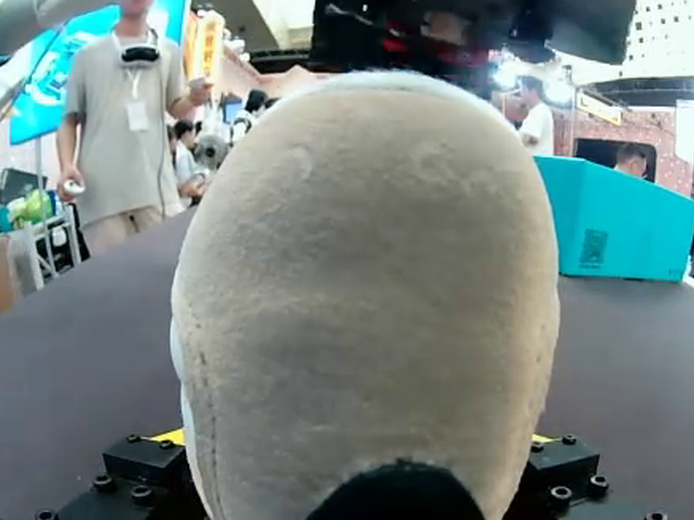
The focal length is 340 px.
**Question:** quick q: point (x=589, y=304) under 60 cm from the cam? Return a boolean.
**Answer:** true

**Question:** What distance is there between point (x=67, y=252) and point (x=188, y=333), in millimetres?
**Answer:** 2313 mm

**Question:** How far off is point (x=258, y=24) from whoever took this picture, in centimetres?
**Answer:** 558.1 cm

